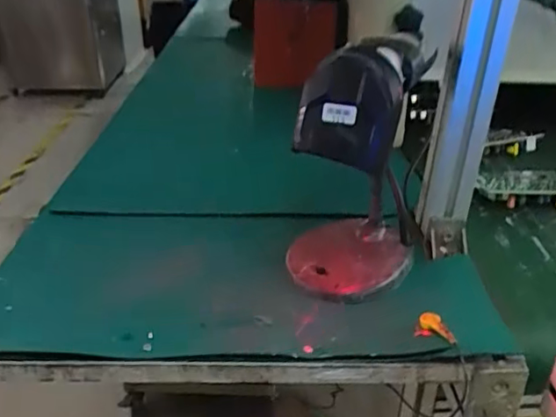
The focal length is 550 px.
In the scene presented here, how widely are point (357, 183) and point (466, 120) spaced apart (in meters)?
0.150

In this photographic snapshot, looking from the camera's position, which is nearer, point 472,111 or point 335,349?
point 335,349

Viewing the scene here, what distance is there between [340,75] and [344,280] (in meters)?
0.191

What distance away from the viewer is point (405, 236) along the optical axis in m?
0.523

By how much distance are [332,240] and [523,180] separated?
35.6cm

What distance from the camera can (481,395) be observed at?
44.2 cm

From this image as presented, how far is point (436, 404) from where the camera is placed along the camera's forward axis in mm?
677

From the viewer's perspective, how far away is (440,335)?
0.441m

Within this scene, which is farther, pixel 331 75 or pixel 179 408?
pixel 179 408

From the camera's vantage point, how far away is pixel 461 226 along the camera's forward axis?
1.840 feet

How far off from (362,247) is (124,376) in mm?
242

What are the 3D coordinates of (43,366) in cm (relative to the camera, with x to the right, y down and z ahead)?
(-17.9, 12.1, 42.3)

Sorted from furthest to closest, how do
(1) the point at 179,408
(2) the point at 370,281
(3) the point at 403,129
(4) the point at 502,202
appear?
1. (1) the point at 179,408
2. (3) the point at 403,129
3. (4) the point at 502,202
4. (2) the point at 370,281

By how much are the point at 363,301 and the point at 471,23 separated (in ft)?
0.864

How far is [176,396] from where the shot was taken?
1291mm

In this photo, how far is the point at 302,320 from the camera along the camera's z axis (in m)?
0.465

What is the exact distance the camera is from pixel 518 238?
0.597m

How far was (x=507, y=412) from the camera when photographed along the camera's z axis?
0.444 m

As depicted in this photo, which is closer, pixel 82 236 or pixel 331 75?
pixel 331 75

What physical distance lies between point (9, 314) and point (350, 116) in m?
0.329

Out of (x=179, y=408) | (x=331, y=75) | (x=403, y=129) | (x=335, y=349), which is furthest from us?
(x=179, y=408)

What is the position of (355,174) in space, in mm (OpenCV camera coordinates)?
(59, -26, 424)

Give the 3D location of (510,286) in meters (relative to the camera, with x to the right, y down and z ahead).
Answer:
(0.218, 0.073, 0.517)
